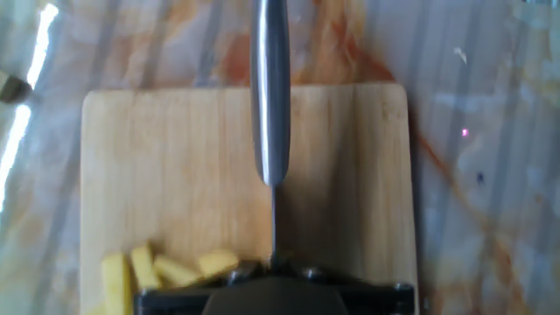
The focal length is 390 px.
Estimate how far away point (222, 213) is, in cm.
28.2
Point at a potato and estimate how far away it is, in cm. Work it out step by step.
Pixel: (115, 270)
Opposite edges: (103, 285), (129, 283)
Apparent span = √((129 - 103)² + (285 - 283)²) = 26 px
Physical span ≈ 1.8 cm
Depth = focal length × physical span / apparent span = 390 × 1.8 / 26 = 27.0 cm
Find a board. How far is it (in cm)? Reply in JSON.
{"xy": [176, 192], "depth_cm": 28.1}
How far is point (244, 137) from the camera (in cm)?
28.6
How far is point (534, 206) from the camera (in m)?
0.305
